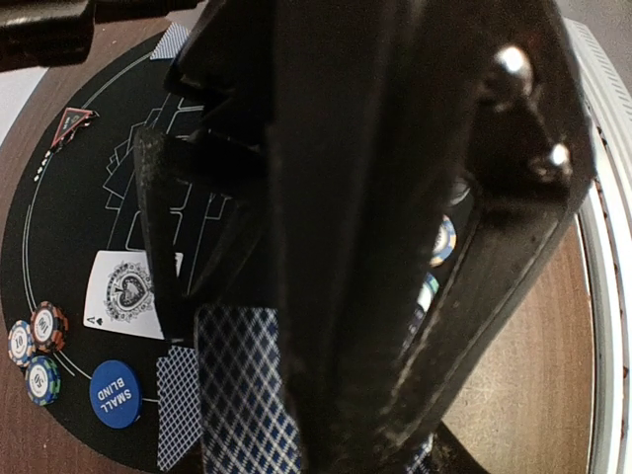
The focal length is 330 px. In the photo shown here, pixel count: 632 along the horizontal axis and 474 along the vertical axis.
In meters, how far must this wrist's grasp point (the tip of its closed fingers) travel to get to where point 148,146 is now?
0.109

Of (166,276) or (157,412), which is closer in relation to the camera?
(166,276)

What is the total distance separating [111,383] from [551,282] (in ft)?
1.027

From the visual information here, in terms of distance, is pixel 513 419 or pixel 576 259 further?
pixel 576 259

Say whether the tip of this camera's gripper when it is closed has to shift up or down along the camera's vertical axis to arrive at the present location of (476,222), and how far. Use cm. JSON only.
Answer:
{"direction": "up", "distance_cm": 5.7}

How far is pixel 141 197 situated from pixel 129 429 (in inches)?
6.83

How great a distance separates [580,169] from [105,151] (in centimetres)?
35.2

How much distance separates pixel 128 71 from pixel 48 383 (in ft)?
1.135

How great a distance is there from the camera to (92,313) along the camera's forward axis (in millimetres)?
209

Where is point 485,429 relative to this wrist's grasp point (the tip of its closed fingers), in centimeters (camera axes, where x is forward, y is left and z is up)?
(7.2, -9.6, -5.7)

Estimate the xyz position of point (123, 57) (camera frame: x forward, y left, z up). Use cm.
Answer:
(33.1, 26.2, 24.8)

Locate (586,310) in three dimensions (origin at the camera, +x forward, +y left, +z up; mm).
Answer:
(182, -184, -44)

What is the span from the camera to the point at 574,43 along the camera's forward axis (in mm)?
281

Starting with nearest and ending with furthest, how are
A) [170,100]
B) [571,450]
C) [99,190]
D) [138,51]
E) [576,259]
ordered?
[571,450] → [576,259] → [99,190] → [170,100] → [138,51]

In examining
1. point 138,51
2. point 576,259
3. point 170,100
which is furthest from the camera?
point 138,51

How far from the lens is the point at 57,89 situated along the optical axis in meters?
0.338

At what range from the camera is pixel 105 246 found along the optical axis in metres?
0.229

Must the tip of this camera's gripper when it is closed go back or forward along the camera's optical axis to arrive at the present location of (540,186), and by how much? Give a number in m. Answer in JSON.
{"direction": "back", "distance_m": 0.045}

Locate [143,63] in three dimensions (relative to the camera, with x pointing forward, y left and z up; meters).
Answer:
(0.317, 0.217, 0.220)

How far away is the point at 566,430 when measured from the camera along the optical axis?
155 mm

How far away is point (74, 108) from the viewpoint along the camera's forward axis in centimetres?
30.7

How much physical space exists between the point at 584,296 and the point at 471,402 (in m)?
0.113

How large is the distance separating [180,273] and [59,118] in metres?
0.308

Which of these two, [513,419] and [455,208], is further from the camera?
[455,208]

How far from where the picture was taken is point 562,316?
0.600ft

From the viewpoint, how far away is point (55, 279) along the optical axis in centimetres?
22.3

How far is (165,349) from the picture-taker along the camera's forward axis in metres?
0.196
